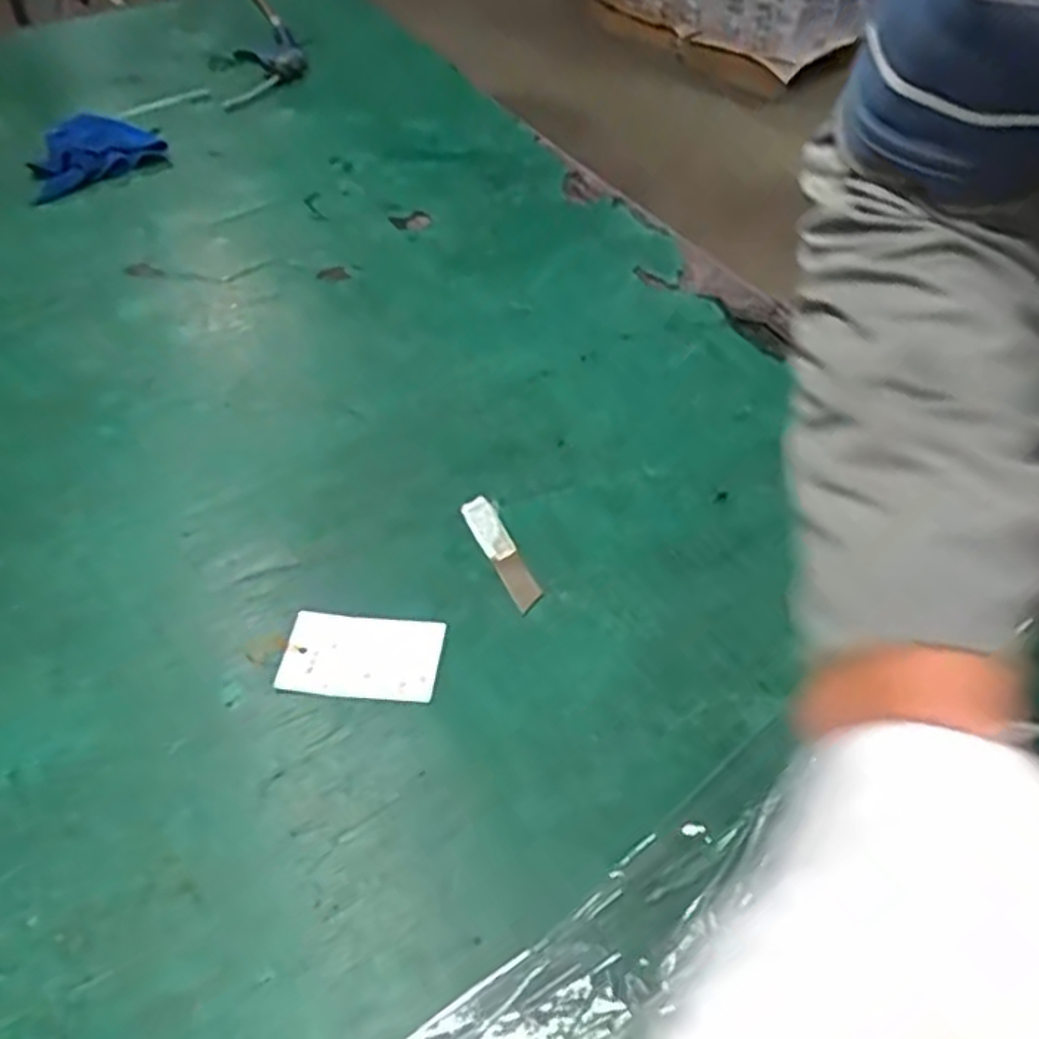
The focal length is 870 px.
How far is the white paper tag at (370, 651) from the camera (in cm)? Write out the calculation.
Opposite edges: (284, 651), (439, 664)
Real size ≈ 9.2 cm
Apparent size = √((439 - 284)² + (664 - 651)²) = 156 px
Depth = focal length × real size / apparent size = 870 × 9.2 / 156 = 51.3 cm
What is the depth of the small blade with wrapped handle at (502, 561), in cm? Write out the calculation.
Opposite edges: (472, 499), (532, 607)
Real size ≈ 8.0 cm
Apparent size = √((532 - 472)² + (607 - 499)²) = 124 px
Depth = focal length × real size / apparent size = 870 × 8.0 / 124 = 56.1 cm
